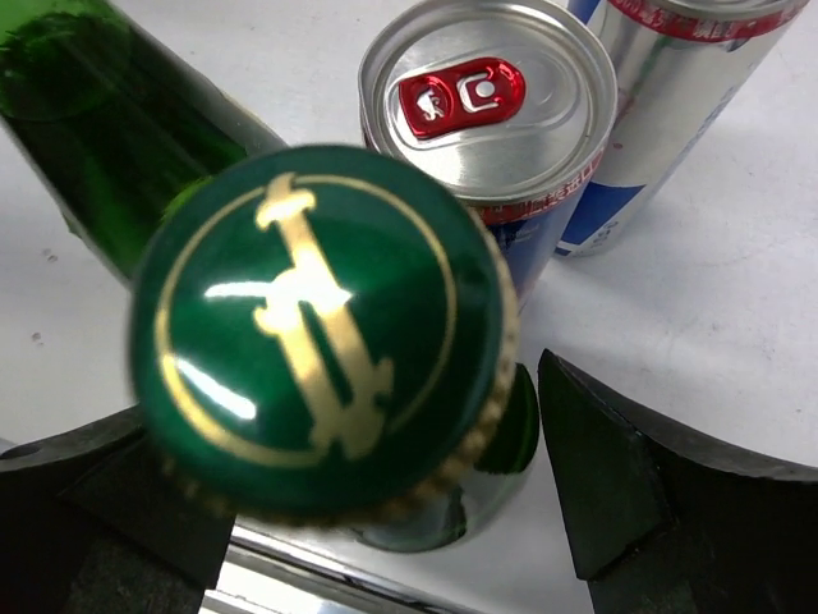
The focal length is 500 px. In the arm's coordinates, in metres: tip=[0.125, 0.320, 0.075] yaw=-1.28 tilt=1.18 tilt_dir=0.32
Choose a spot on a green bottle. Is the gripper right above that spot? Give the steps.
Green bottle: pixel (123, 128)
Going straight down, the gripper lands at: (401, 366)
Offset right in the picture ≈ -0.044 m
Offset up in the picture ≈ 0.033 m
Picture right, in the arm's axes = (cos(yaw), sin(yaw)) = (cos(-1.28), sin(-1.28)) = (0.287, -0.958)
Picture up, in the arm's axes = (-sin(yaw), cos(yaw)) = (0.958, 0.287)
Move = offset right * picture right + offset up * picture up = -0.044 * (0.287, -0.958) + 0.033 * (0.958, 0.287) = (0.019, 0.052) m
New position = tip + move = (0.125, 0.320) + (0.019, 0.052) = (0.144, 0.372) m
Length of the move = sqrt(0.019^2 + 0.052^2) = 0.055 m
Lined up (within 0.02 m)? 0.055 >= 0.02, so no
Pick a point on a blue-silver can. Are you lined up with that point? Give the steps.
Blue-silver can: pixel (683, 54)
Going straight down, the gripper lands at: (401, 366)
Offset right in the picture ≈ 0.070 m
Offset up in the picture ≈ 0.062 m
Picture right, in the arm's axes = (cos(yaw), sin(yaw)) = (cos(-1.28), sin(-1.28)) = (0.287, -0.958)
Picture up, in the arm's axes = (-sin(yaw), cos(yaw)) = (0.958, 0.287)
Move = offset right * picture right + offset up * picture up = 0.070 * (0.287, -0.958) + 0.062 * (0.958, 0.287) = (0.079, -0.049) m
New position = tip + move = (0.125, 0.320) + (0.079, -0.049) = (0.204, 0.271) m
Length of the move = sqrt(0.079^2 + (-0.049)^2) = 0.093 m
Lined up (within 0.02 m)? 0.093 >= 0.02, so no
